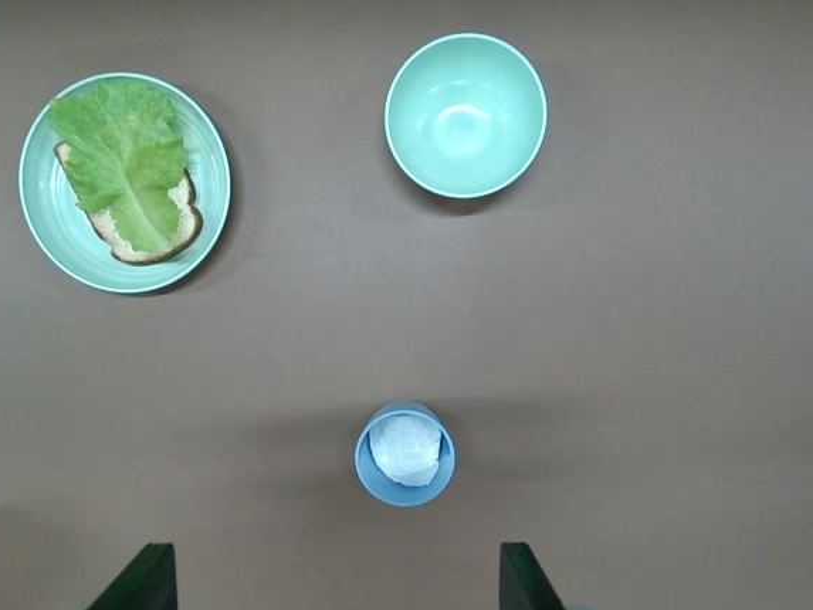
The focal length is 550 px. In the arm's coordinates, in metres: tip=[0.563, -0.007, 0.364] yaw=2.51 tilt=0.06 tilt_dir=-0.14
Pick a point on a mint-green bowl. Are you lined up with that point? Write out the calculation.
Mint-green bowl: pixel (466, 114)
Going straight down, the gripper lands at: (384, 365)
Error right in the picture: about 0.080 m
Error up in the picture: about 0.232 m
Picture right, in the arm's axes = (cos(yaw), sin(yaw)) = (cos(2.51), sin(2.51)) = (-0.807, 0.590)
Picture up, in the arm's axes = (-sin(yaw), cos(yaw)) = (-0.590, -0.807)
Move = error right * picture right + error up * picture up = 0.080 * (-0.807, 0.590) + 0.232 * (-0.590, -0.807) = (-0.201, -0.140) m
Goal = tip + move = (0.563, -0.007) + (-0.201, -0.140) = (0.362, -0.147) m
Length of the move = sqrt((-0.201)^2 + (-0.140)^2) = 0.245 m
Lined up (within 0.02 m)? 0.245 >= 0.02, so no
